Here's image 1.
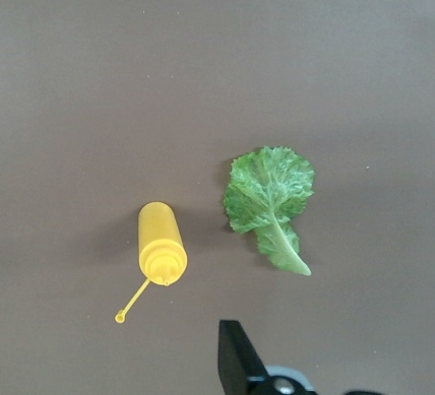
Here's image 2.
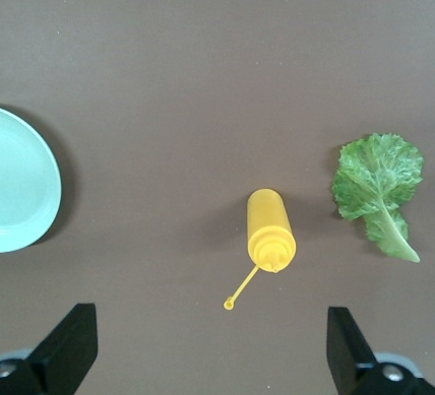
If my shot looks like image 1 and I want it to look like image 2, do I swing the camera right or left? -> left
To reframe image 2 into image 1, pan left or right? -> right
